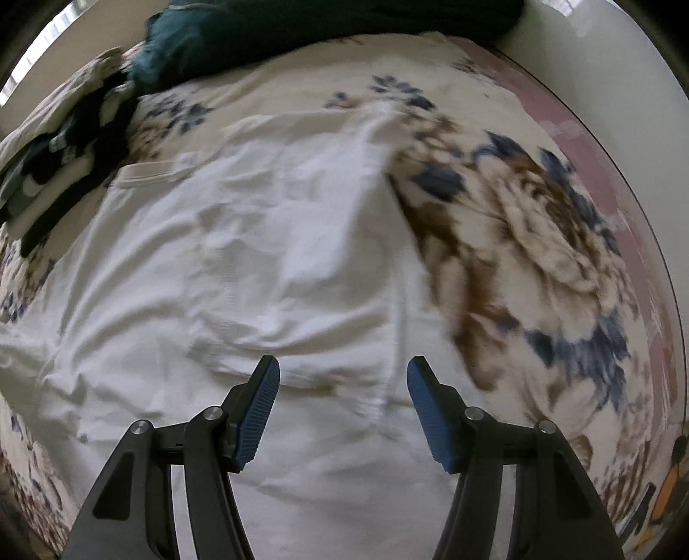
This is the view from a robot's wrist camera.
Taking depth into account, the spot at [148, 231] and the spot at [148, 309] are 0.08 meters apart.
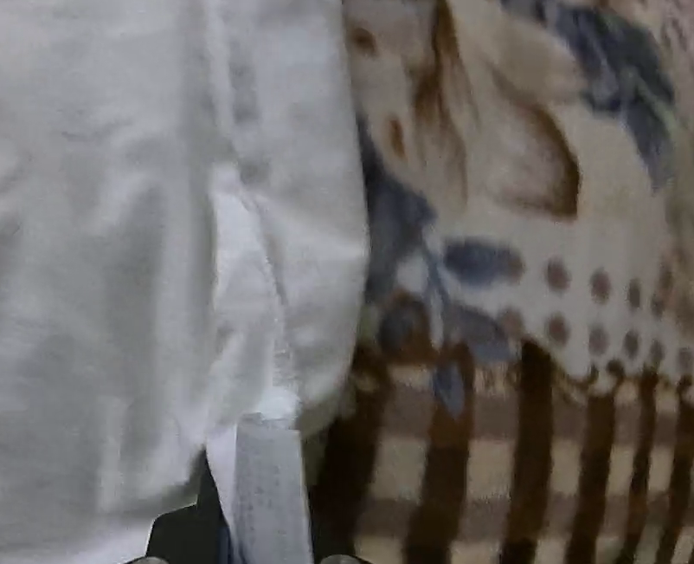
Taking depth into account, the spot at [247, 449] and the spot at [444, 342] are 0.07 meters apart.
